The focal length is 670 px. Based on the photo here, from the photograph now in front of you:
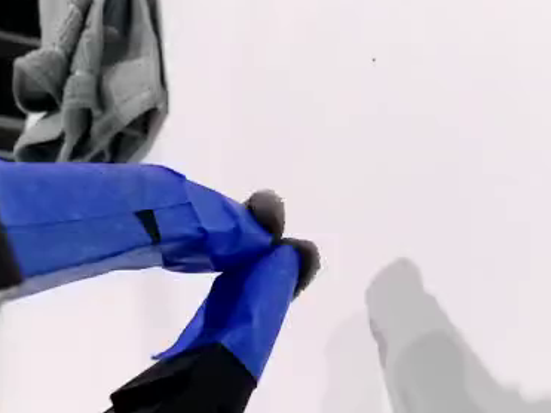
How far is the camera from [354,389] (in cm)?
16.7

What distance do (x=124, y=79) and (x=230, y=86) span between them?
0.314 feet

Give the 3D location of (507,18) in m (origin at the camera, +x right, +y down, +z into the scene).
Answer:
(0.048, -0.039, 0.136)

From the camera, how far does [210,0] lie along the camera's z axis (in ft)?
0.943

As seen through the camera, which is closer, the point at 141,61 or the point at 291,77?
the point at 291,77

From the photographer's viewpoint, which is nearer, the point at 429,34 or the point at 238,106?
the point at 429,34

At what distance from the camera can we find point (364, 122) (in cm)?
17.6

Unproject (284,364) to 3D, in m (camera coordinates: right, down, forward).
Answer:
(0.003, 0.046, 0.199)

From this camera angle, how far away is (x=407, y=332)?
0.152 metres

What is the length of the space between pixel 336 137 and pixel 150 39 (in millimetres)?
181

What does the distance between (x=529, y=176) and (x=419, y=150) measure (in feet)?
0.111

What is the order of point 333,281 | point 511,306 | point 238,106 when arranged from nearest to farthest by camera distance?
point 511,306 → point 333,281 → point 238,106

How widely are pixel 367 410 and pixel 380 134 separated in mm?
68

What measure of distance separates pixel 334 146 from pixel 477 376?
7.9 centimetres

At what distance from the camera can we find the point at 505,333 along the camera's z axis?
12.7 cm

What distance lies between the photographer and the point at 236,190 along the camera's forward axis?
0.793 feet

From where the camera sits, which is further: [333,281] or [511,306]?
[333,281]

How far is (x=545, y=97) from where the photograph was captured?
124 millimetres

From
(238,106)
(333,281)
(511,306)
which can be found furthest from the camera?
(238,106)

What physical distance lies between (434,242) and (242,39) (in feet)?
0.446

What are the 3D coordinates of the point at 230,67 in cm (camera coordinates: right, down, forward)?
(-1.7, -5.4, 26.0)

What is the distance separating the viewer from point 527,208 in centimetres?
12.6

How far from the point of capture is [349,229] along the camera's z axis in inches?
6.98
